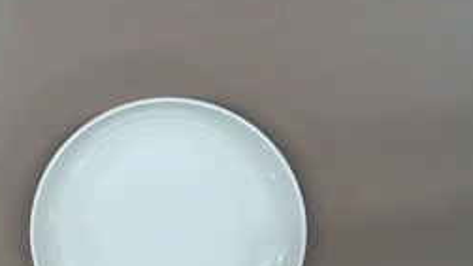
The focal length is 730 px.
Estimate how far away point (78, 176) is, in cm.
53.3
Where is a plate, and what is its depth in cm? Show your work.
Position in the image: (168, 210)
Endpoints: (31, 232), (306, 232)
Size in pixels = 306 - 31 = 275 px
Real size ≈ 19.8 cm
Distance = focal length × real size / size in pixels = 730 × 19.8 / 275 = 52.6 cm
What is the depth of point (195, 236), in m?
0.54
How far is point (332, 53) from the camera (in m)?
0.53
